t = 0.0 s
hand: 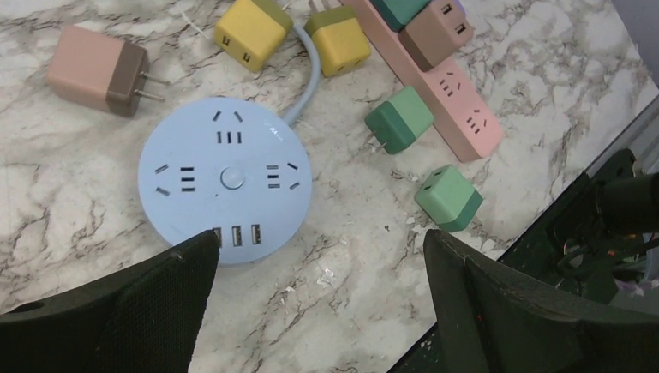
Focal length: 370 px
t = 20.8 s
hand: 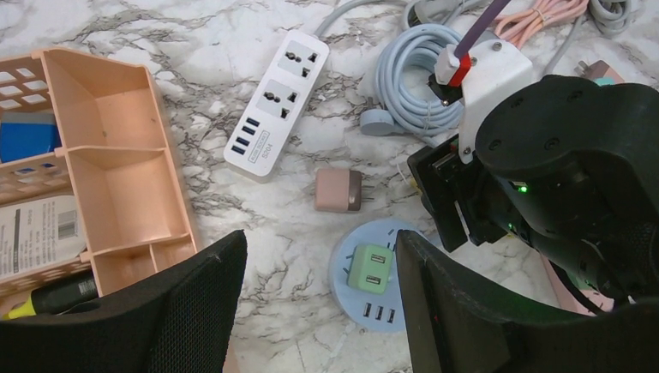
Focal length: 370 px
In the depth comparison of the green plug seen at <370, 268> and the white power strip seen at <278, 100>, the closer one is the green plug.
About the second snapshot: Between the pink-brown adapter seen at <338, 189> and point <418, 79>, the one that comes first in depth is the pink-brown adapter seen at <338, 189>.
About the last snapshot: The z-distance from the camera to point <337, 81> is 0.416 meters.
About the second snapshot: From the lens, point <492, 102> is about 0.231 meters away.
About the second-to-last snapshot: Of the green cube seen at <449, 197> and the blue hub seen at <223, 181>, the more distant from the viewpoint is the green cube.
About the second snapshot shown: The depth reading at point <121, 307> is 0.073 meters.
